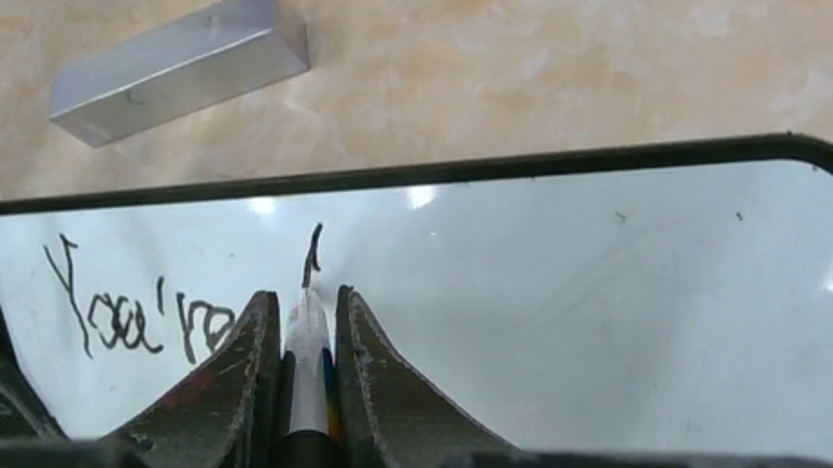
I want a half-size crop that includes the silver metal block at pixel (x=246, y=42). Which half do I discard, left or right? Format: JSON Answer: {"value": "right"}
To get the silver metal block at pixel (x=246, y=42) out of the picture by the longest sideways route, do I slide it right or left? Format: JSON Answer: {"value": "right"}
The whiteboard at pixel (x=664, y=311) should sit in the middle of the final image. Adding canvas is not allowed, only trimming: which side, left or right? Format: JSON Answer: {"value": "left"}
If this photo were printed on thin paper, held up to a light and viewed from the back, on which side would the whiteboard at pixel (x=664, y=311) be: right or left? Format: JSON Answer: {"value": "left"}
